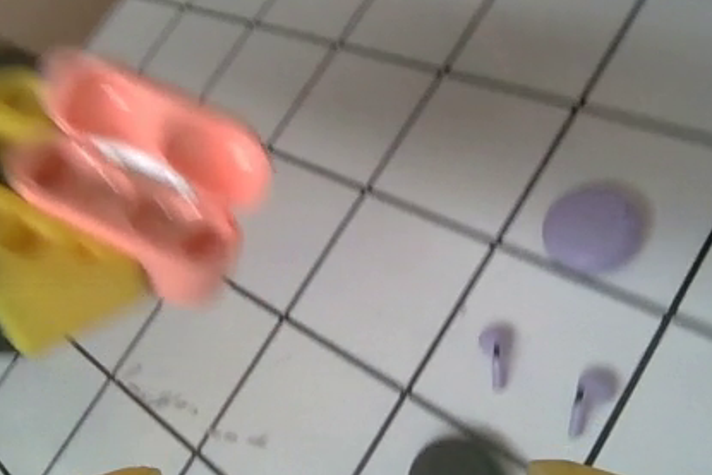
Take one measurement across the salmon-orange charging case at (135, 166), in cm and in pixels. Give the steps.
Actual size ≈ 4.1 cm
Edge pixels: (97, 238), (176, 91)
Size in the image = √((176 - 97)² + (238 - 91)²) = 167 px
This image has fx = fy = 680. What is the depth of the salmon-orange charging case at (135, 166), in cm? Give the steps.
Distance = focal length × actual size / size in the image = 680 × 4.1 / 167 = 16.7 cm
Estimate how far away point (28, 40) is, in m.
0.708
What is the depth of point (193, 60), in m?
0.601
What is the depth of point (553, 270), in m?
0.370
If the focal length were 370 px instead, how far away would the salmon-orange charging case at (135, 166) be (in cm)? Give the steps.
Distance = focal length × actual size / size in the image = 370 × 4.1 / 167 = 9.1 cm
